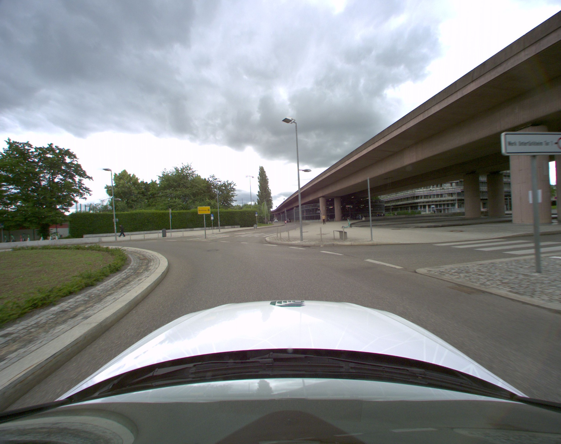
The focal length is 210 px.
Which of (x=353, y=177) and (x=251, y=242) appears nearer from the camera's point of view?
(x=251, y=242)

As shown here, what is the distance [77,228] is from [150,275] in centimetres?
3872

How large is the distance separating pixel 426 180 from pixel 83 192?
63.8m

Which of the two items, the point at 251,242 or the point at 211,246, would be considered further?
the point at 251,242

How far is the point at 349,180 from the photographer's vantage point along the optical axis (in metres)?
44.8

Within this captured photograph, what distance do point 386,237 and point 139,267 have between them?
1342cm

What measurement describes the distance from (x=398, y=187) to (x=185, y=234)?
160ft

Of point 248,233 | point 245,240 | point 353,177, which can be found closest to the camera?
point 245,240

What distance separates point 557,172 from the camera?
709 inches

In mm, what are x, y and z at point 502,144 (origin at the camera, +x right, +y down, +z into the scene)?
(4942, -1706, 4768)

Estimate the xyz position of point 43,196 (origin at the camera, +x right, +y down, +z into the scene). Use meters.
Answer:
(-34.34, -3.45, 29.95)

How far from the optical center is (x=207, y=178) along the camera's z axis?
48.0m

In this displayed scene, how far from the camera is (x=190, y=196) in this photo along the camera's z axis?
45.1 metres

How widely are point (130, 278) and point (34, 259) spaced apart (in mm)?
8417

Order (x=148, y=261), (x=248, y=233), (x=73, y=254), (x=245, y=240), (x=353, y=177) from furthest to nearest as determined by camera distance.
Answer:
(x=353, y=177) > (x=248, y=233) > (x=245, y=240) > (x=73, y=254) > (x=148, y=261)

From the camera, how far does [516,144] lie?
4835 mm

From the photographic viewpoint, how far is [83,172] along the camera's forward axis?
3683 cm

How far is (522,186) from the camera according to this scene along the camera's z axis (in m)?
16.5

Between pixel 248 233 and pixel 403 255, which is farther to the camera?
pixel 248 233

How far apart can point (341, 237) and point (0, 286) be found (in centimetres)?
1408

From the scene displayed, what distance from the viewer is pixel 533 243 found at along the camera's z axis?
8.97 m

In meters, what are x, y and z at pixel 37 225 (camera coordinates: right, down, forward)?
(-35.38, 0.63, 30.12)

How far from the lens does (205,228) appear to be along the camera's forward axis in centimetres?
4148
